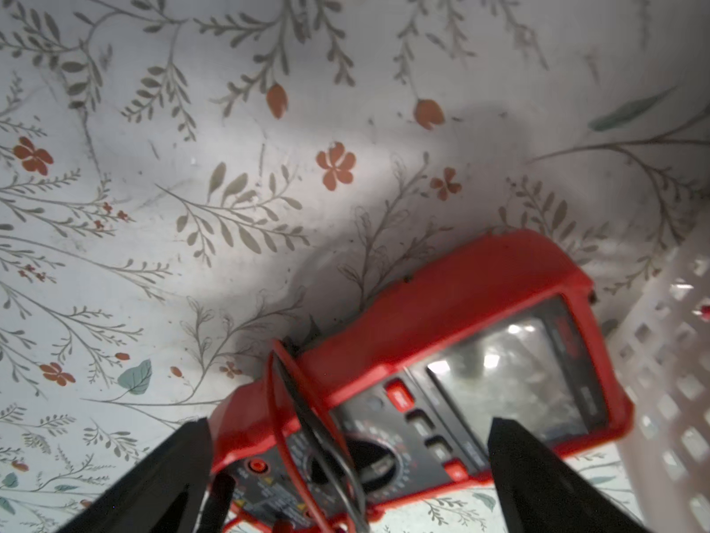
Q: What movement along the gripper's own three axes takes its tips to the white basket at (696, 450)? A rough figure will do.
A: right by 11 cm, down by 0 cm, back by 0 cm
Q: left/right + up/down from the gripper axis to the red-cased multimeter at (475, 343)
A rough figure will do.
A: right by 4 cm, up by 2 cm
